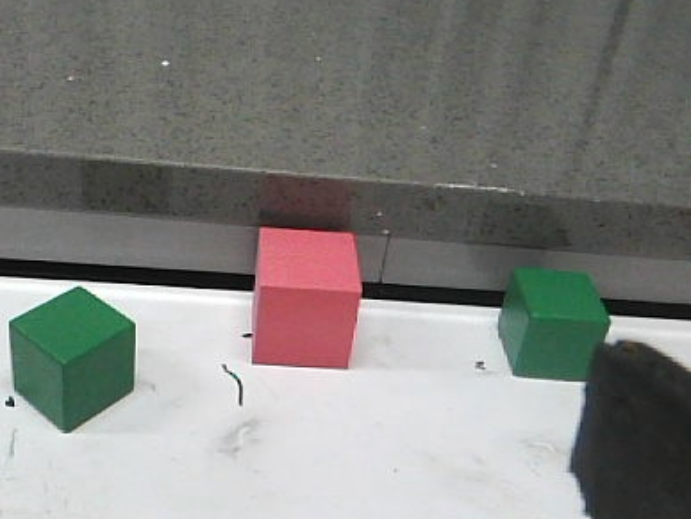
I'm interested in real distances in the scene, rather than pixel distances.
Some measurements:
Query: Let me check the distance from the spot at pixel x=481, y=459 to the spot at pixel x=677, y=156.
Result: Roughly 27.4 centimetres
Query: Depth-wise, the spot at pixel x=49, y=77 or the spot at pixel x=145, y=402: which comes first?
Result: The spot at pixel x=145, y=402
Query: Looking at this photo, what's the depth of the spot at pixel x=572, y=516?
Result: Roughly 47.7 centimetres
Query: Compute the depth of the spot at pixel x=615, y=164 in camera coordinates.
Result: Roughly 60.4 centimetres
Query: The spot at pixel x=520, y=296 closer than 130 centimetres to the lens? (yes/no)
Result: Yes
